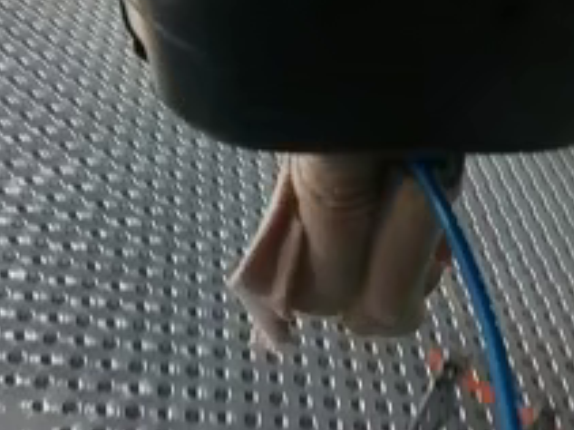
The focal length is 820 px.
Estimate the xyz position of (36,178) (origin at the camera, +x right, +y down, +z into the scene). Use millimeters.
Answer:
(-153, -22, 514)

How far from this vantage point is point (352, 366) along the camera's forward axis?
0.46m

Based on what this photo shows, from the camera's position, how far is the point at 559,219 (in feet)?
2.06

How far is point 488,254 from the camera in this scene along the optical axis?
0.57 metres

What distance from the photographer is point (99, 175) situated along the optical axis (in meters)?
0.54

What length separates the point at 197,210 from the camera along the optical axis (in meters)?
0.53

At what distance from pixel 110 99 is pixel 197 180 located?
0.341 feet

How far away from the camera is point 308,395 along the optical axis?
1.418 feet

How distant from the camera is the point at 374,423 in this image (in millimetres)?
426

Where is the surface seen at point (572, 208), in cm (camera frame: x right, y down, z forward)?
(22.5, -0.5, 64.4)

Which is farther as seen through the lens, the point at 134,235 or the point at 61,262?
the point at 134,235

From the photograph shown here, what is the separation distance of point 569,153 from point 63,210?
1.452ft

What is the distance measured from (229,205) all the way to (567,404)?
24.2 cm

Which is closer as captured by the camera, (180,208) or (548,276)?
(180,208)

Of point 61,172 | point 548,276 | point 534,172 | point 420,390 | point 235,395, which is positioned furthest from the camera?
point 534,172

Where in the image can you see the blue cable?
[488, 322]

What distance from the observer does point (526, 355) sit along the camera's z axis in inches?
19.41

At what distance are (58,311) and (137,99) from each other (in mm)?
231
